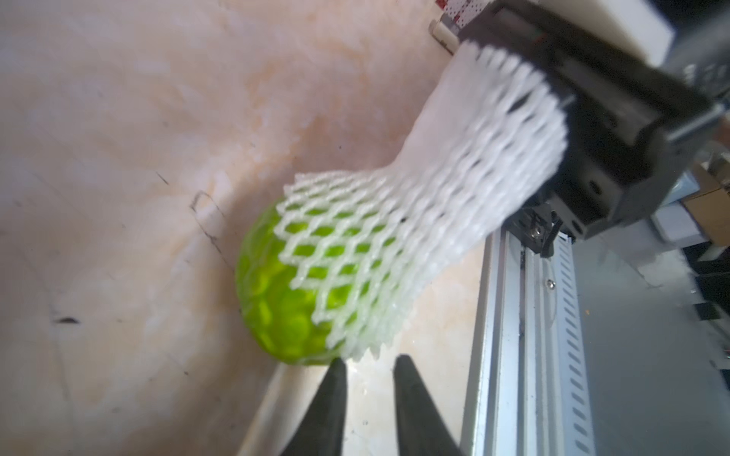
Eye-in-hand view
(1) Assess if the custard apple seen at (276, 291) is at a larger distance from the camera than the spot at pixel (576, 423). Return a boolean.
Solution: false
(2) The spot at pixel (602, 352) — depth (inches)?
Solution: Approximately 10.3 inches.
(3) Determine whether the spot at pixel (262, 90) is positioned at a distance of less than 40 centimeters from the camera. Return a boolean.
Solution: true
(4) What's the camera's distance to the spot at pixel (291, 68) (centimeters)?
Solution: It's about 20.9 centimeters away.
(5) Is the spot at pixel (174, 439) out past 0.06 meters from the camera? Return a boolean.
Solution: true
